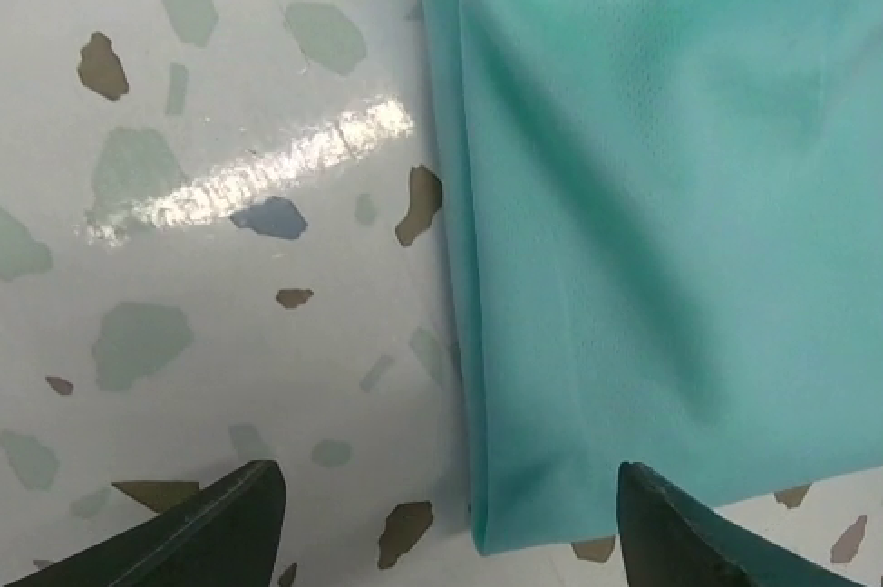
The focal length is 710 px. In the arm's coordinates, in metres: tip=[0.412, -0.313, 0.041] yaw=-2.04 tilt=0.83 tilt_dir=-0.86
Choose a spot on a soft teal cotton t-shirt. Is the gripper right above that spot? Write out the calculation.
Soft teal cotton t-shirt: pixel (747, 147)
Spot straight below the gripper: (406, 449)
Error right in the image ≈ 0.077 m
Error up in the image ≈ 0.074 m
Image right, in the arm's axes = (cos(yaw), sin(yaw)) = (cos(-2.04), sin(-2.04)) = (-0.452, -0.892)
Image up, in the arm's axes = (-sin(yaw), cos(yaw)) = (0.892, -0.452)
Move = error right × image right + error up × image up = 0.077 × (-0.452, -0.892) + 0.074 × (0.892, -0.452) = (0.031, -0.102) m
Target = tip + move = (0.412, -0.313) + (0.031, -0.102) = (0.443, -0.415) m
Length of the move = √(0.031² + (-0.102)²) = 0.107 m
Lined up (within 0.02 m)? 0.107 ≥ 0.02, so no
